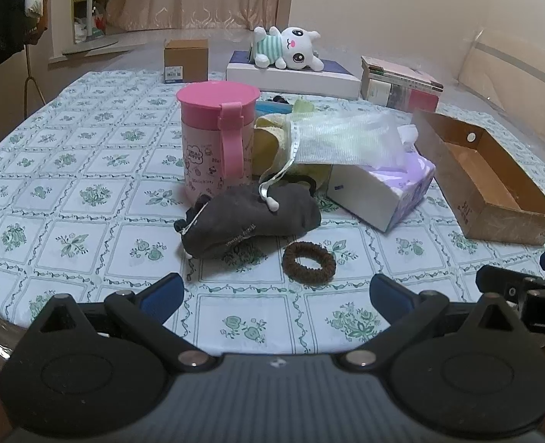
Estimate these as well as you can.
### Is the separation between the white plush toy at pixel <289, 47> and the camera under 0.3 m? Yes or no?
No

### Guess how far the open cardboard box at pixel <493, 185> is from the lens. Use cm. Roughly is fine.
About 47 cm

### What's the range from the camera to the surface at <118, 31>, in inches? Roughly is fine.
About 66 in

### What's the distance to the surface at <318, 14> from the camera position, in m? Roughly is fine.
About 1.24 m

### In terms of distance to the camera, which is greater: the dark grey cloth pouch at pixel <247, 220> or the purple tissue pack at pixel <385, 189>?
The purple tissue pack

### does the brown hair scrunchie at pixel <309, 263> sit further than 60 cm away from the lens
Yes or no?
No

